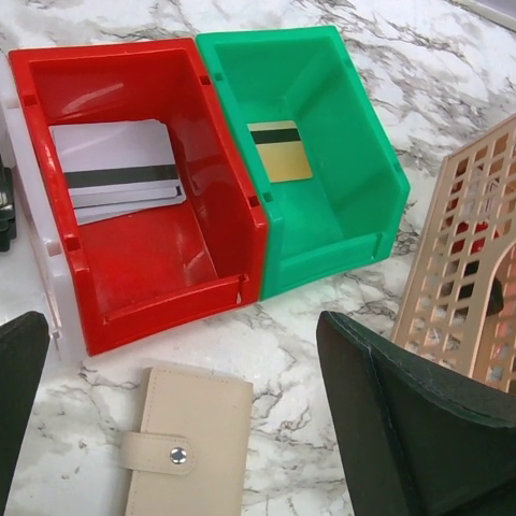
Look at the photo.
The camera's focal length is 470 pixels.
> Longest visible extent of the red tray located at 166,262?
roughly 18.0 centimetres
> Can the hand, opened 20 centimetres, get around the red tray located at 166,262? (yes/no)
yes
> How far away does the red tray located at 166,262 sit from the point where this was shot?
roughly 34.2 centimetres
